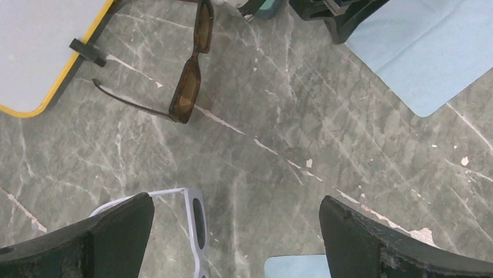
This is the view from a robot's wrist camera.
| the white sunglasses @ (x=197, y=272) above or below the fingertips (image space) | below |
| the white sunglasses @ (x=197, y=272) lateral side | left |
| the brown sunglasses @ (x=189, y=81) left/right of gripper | left |
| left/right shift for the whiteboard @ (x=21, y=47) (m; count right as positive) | -0.250 |
